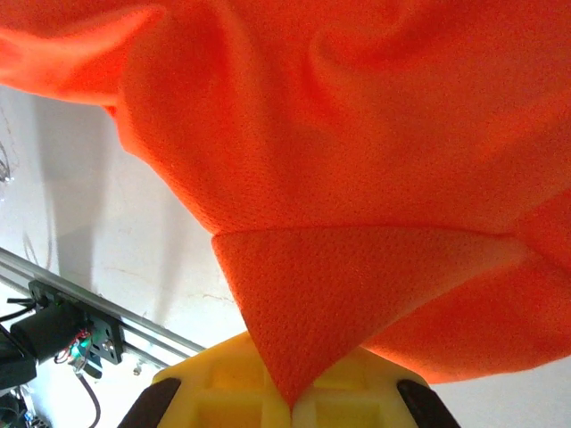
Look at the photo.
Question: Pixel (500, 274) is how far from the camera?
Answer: Approximately 6.1in

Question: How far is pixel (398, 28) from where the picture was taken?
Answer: Approximately 6.4in

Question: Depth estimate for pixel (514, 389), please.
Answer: Approximately 8.1in

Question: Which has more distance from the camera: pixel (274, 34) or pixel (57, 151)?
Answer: Pixel (57, 151)

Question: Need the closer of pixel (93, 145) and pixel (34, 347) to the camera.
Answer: Pixel (93, 145)

